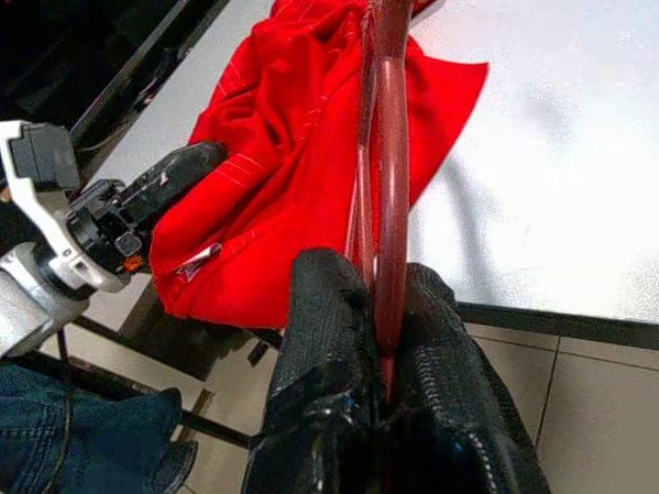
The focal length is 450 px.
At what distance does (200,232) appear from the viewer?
25.0cm

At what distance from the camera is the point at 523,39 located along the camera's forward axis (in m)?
0.211

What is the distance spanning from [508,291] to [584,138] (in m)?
0.067

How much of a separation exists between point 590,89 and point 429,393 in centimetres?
17.0

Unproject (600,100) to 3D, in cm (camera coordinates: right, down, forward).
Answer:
(10.6, -5.7, 16.9)

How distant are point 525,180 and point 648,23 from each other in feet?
0.264

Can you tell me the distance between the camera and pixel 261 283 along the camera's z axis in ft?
0.730

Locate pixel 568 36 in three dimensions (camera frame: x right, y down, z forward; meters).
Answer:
(0.108, -0.095, 0.194)

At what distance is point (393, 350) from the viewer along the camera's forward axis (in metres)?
0.066

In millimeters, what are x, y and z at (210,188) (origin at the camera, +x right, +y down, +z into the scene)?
(-67, -33, 250)

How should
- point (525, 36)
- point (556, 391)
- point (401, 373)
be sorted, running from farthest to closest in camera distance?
point (556, 391), point (525, 36), point (401, 373)

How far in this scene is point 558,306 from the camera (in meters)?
0.143

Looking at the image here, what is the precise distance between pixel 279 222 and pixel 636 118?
6.43 inches

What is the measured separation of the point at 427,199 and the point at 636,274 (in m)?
0.086

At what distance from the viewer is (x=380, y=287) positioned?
2.53 inches

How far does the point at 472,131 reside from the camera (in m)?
0.199

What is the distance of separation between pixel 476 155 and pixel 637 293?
8.6 cm

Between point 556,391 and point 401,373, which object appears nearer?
point 401,373

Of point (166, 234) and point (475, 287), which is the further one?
point (166, 234)

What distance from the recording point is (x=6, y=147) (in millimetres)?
258

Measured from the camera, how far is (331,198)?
8.48 inches

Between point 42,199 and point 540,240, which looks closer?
point 540,240

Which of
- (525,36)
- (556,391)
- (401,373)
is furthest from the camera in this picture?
(556,391)
